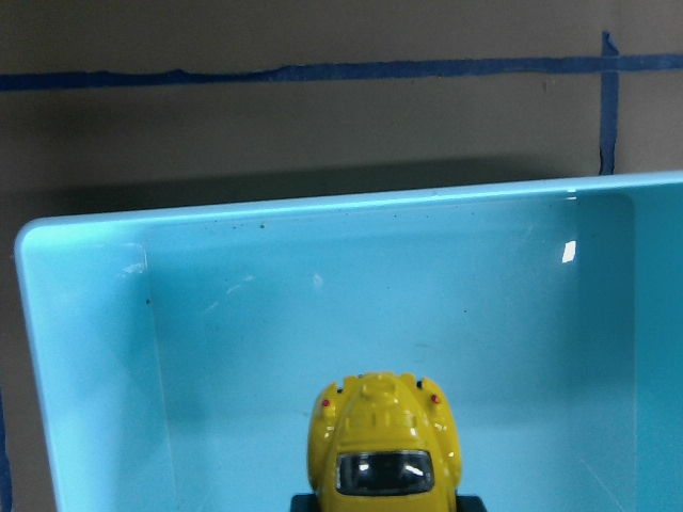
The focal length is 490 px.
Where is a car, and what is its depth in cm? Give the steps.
Pixel: (382, 432)
Edge pixels: (308, 442), (458, 442)
Size in pixels = 458 - 308 = 150 px
Physical size ~ 4.5 cm
Depth = focal length * physical size / size in pixels = 490 * 4.5 / 150 = 14.7 cm
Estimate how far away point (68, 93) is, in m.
0.30
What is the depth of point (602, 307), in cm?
30.4
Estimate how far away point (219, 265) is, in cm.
31.0
